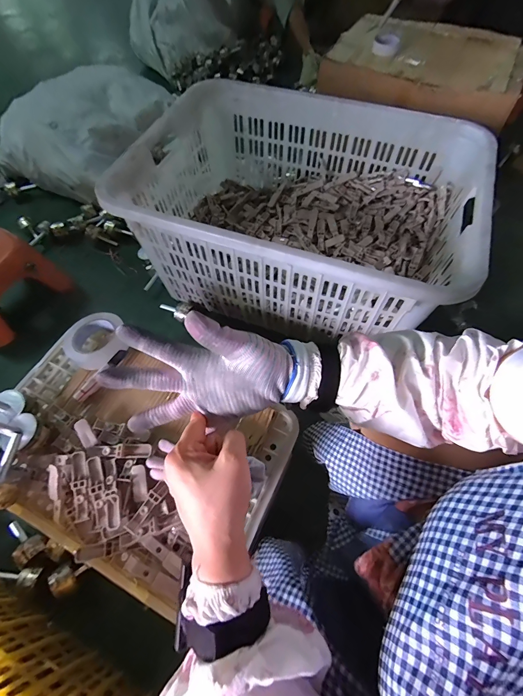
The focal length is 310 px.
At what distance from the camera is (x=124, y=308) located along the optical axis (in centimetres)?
101.7

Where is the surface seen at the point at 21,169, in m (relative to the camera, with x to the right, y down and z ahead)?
(-0.945, -0.705, 1.238)

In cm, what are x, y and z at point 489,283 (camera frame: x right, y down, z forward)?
(97.3, -27.8, 134.2)

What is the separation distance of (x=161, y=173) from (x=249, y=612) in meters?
0.959

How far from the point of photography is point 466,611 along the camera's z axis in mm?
197

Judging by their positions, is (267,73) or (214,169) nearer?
(214,169)

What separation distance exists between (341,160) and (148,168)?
549mm

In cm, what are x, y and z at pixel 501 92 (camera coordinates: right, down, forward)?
(64.2, -68.2, 84.0)

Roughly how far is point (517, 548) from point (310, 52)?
2.015m

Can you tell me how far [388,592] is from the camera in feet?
1.037

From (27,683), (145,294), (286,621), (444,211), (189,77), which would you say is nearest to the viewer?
(286,621)

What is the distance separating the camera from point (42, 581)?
2.136 ft

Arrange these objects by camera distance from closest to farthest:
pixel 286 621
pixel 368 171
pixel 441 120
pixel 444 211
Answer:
1. pixel 286 621
2. pixel 441 120
3. pixel 444 211
4. pixel 368 171

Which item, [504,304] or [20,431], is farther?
[504,304]

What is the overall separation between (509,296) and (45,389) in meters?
1.677

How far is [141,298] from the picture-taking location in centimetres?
103.0

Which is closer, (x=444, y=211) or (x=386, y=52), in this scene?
(x=444, y=211)

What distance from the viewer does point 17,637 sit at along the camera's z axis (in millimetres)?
540

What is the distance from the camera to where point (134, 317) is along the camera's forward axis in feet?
3.324

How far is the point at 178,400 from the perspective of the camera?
1.057ft

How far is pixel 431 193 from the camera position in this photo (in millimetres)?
843

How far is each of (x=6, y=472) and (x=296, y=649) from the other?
484 mm

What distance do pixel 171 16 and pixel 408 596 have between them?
7.494 feet
